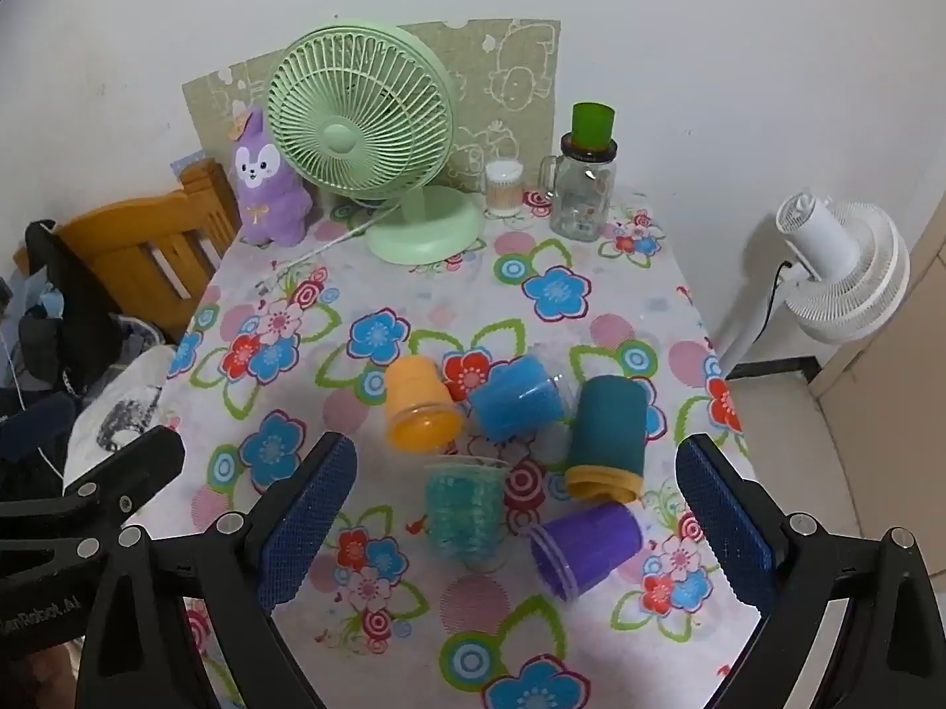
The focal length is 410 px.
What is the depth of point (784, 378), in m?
1.252
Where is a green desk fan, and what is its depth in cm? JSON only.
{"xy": [358, 105], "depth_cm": 31.5}
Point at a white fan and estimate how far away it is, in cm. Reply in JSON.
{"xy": [846, 287], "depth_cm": 53.3}
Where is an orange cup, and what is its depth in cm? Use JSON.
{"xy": [424, 418], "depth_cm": 35.0}
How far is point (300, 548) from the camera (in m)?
0.073
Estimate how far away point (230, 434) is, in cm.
36.7
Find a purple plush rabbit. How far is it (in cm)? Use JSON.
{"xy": [274, 201], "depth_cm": 50.9}
